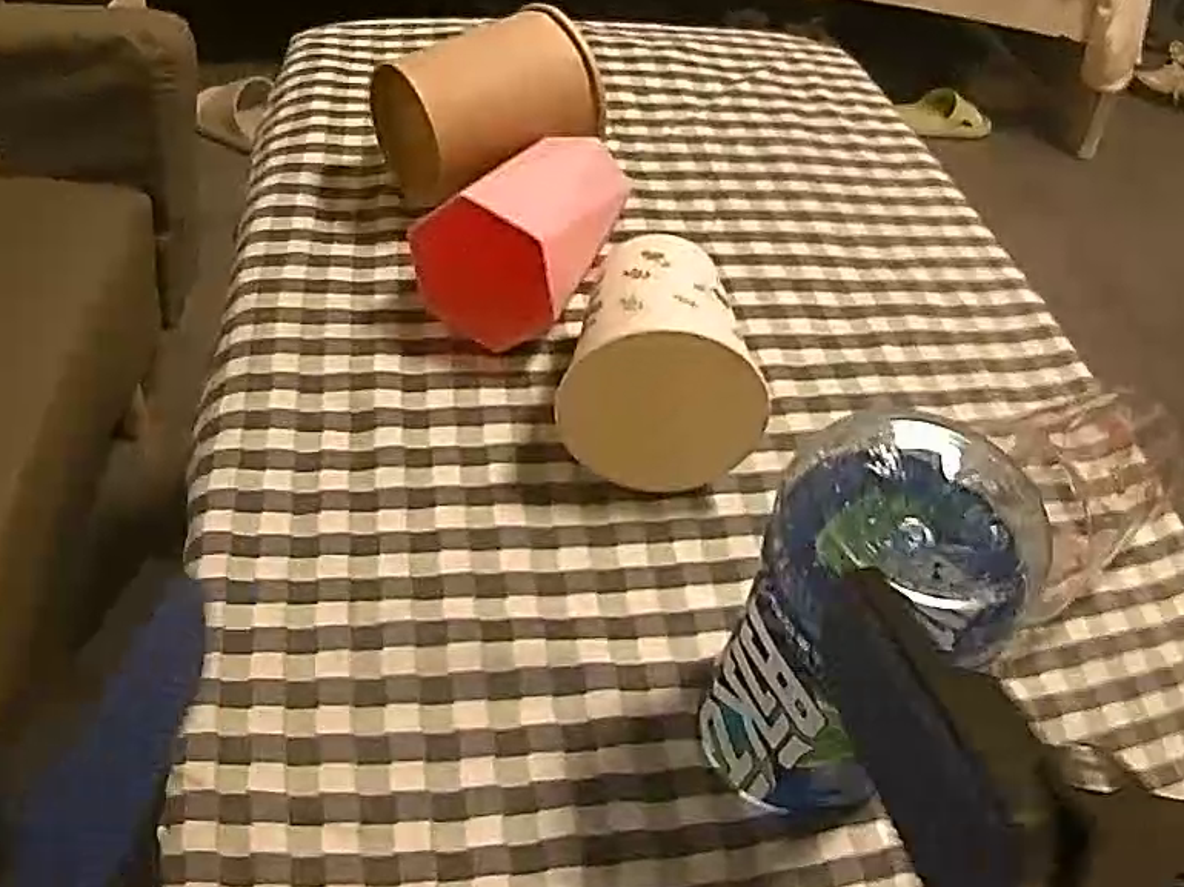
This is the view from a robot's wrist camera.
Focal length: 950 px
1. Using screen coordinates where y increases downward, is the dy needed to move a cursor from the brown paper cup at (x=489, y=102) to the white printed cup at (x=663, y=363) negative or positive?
Positive
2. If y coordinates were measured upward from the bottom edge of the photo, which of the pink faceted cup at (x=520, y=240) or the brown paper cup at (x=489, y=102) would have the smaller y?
The pink faceted cup
